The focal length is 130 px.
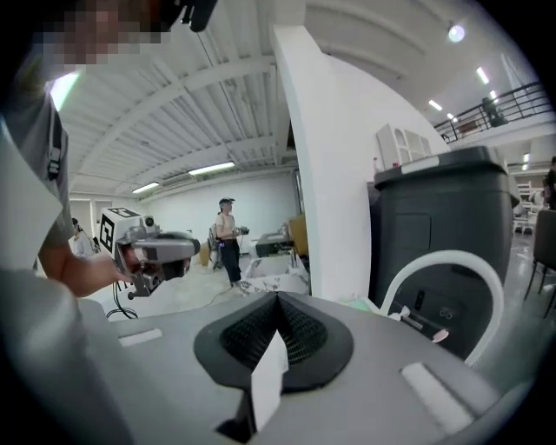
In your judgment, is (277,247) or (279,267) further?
(277,247)

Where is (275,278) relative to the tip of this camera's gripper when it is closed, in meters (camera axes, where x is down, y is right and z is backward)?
(0.289, -0.004, -0.720)

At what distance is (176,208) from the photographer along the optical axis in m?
3.871

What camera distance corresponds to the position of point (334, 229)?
49.2cm

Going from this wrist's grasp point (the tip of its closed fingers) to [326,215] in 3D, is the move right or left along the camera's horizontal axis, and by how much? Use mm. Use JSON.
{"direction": "right", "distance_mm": 194}

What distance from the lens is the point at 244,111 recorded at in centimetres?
162.1

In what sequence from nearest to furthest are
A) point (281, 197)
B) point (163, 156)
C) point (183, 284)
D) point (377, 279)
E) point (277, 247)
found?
1. point (377, 279)
2. point (277, 247)
3. point (163, 156)
4. point (183, 284)
5. point (281, 197)

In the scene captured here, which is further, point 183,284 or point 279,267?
point 183,284

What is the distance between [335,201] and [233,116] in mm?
2252

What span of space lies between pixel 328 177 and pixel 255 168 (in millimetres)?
3659

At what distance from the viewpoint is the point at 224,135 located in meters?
2.091

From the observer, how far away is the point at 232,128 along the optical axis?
1974 millimetres

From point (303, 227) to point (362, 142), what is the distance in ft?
3.959

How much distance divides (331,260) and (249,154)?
128.45 inches

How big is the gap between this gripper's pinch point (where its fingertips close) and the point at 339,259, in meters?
0.483

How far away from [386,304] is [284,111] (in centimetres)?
218.2

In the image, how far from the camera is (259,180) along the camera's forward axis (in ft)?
12.635

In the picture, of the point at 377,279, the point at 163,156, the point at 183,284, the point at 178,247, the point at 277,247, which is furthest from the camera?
the point at 183,284

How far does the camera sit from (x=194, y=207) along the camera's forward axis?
389.2 cm

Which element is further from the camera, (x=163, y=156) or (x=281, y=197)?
(x=281, y=197)

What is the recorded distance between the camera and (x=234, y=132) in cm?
210.3

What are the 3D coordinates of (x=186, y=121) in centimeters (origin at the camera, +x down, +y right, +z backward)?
(-164.3, -142.2, -147.1)

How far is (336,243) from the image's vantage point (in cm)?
49.8

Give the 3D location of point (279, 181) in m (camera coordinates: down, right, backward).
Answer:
(-1.362, 0.053, -3.827)

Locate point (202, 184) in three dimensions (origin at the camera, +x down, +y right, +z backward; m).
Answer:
(-1.287, -2.299, -3.627)

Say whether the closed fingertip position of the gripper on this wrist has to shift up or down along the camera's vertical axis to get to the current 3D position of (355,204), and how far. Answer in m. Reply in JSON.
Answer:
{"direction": "up", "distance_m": 0.141}

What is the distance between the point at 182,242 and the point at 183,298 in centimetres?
293.2
